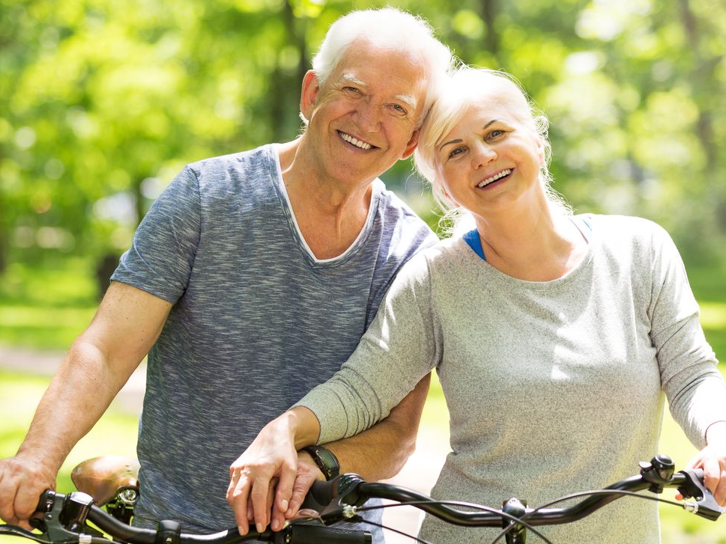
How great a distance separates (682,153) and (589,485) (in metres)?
38.3

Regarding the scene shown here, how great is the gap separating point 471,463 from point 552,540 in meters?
0.25

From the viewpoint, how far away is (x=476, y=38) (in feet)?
80.4

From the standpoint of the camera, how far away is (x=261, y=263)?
2837mm

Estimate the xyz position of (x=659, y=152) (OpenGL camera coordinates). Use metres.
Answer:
(10.00, 4.04, -39.53)

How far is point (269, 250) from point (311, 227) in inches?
4.8

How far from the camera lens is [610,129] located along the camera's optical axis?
30293 mm

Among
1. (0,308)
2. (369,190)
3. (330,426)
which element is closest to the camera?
(330,426)

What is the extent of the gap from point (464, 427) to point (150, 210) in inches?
36.4

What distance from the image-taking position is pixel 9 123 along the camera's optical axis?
101 ft

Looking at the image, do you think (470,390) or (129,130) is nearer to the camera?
(470,390)

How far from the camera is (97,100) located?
26.0 metres

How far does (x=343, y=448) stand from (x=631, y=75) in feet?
73.2

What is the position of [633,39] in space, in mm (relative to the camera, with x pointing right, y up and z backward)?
(4898, 4219, -21315)

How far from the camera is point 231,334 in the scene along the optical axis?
2813 millimetres

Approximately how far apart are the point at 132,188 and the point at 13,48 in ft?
15.2

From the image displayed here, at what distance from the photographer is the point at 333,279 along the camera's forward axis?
2.87 metres

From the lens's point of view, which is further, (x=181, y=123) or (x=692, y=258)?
(x=692, y=258)

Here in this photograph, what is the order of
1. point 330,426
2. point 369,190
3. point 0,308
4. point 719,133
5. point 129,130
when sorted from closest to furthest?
point 330,426 < point 369,190 < point 0,308 < point 129,130 < point 719,133

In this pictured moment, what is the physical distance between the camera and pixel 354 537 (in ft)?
7.31

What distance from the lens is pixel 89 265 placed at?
3406cm

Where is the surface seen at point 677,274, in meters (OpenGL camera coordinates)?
(0.74, -0.01, -2.74)
